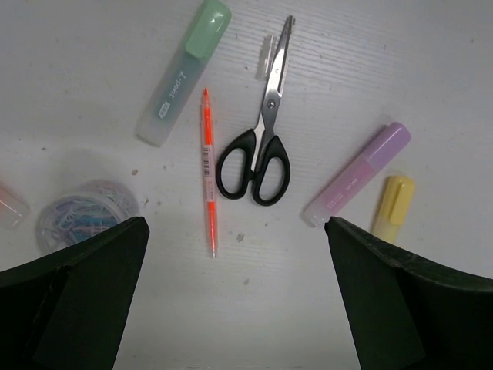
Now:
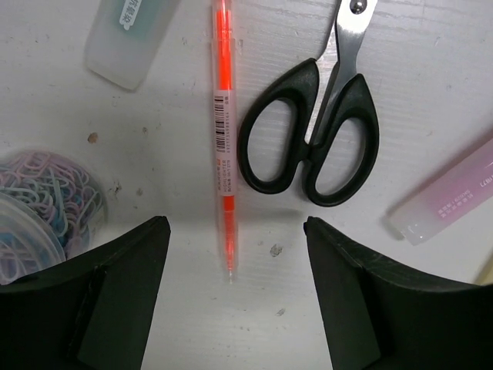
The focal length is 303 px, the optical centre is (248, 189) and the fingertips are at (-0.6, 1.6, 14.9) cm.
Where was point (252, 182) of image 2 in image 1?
[224, 193]
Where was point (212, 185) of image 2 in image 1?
[202, 196]
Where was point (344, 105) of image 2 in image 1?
[270, 150]
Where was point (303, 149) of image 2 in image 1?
[250, 174]
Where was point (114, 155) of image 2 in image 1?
[146, 181]
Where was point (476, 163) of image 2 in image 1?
[342, 178]
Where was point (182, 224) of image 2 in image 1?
[183, 221]
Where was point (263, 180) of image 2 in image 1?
[230, 192]
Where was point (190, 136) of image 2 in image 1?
[190, 169]
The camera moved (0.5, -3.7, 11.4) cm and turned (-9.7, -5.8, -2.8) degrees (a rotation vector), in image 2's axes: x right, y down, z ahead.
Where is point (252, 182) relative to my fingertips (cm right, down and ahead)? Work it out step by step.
Match in image 1: (224, 193)
Lens distortion: small
Corrected for the turn = (224, 193) rotated by (9.7, 5.8, 2.8) degrees = (256, 141)
Disparity in y = 141 - 182 = -41 px
Pixels from centre = 141 - 189 = -48 px
Depth = (focal length * move down - pixels from centre * move ahead) / disparity = (303 * (-3.7) - (-48) * 11.4) / (-41) = (-1121.1 - (-547.2)) / (-41) = -573.9 / (-41) = 14.0 cm
Right of the camera = (x - centre x) * depth / focal length = (252 - 248) * 14.0 / 303 = 0.2 cm
Down from the camera = (y - centre y) * depth / focal length = (182 - 189) * 14.0 / 303 = -0.3 cm
From the fingertips = (right, down, depth) - fingertips = (0.2, -0.3, 14.0) - (-0.6, 1.6, 14.9) = (0.8, -1.9, -0.9) cm
Between the fingers? no
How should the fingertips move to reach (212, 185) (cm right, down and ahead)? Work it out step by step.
Match in image 1: (202, 196)
Lens distortion: small
Corrected for the turn = (202, 196) rotated by (9.7, 5.8, 2.8) degrees = (234, 143)
Disparity in y = 143 - 185 = -42 px
Pixels from centre = 143 - 189 = -46 px
Depth = (focal length * move down - pixels from centre * move ahead) / disparity = (303 * (-3.7) - (-46) * 11.4) / (-42) = (-1121.1 - (-524.4)) / (-42) = -596.7 / (-42) = 14.2 cm
Right of the camera = (x - centre x) * depth / focal length = (212 - 248) * 14.2 / 303 = -1.7 cm
Down from the camera = (y - centre y) * depth / focal length = (185 - 189) * 14.2 / 303 = -0.2 cm
From the fingertips = (right, down, depth) - fingertips = (-1.7, -0.2, 14.2) - (-0.6, 1.6, 14.9) = (-1.1, -1.8, -0.7) cm
Between the fingers? maybe
